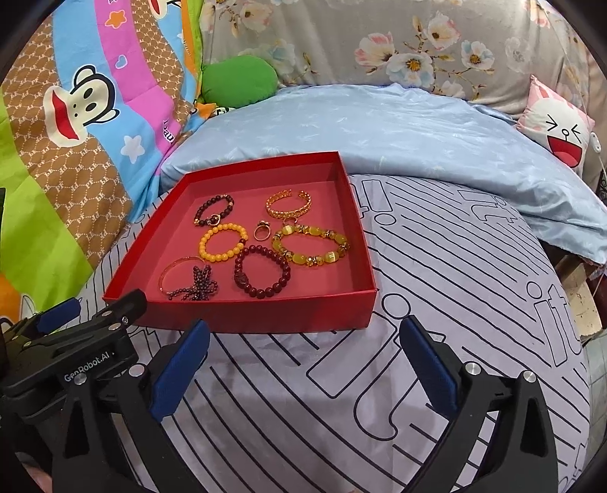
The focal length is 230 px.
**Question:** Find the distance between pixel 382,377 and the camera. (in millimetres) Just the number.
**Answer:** 146

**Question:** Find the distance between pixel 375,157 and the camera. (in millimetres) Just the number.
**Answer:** 333

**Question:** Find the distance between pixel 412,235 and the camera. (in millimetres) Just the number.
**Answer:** 241

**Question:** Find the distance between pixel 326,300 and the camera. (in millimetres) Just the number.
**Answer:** 143

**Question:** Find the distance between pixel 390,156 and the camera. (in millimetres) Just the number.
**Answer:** 331

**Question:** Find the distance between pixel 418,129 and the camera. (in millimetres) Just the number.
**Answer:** 422

